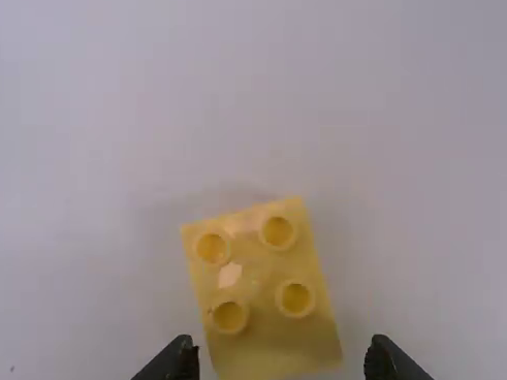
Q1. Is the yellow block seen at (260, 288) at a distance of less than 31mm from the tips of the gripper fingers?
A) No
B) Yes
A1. B

